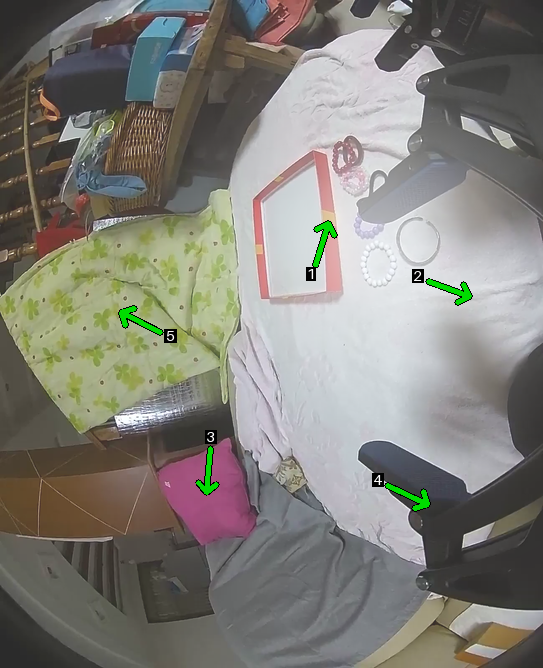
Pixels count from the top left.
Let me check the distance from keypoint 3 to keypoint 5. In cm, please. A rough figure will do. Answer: Roughly 78 centimetres.
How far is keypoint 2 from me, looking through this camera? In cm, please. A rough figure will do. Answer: Roughly 24 centimetres.
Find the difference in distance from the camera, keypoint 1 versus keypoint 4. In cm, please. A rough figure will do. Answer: Roughly 33 centimetres.
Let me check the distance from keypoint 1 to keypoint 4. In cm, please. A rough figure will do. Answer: Roughly 40 centimetres.
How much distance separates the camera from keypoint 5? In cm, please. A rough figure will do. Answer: Roughly 89 centimetres.
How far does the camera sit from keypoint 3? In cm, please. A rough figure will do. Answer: Roughly 76 centimetres.
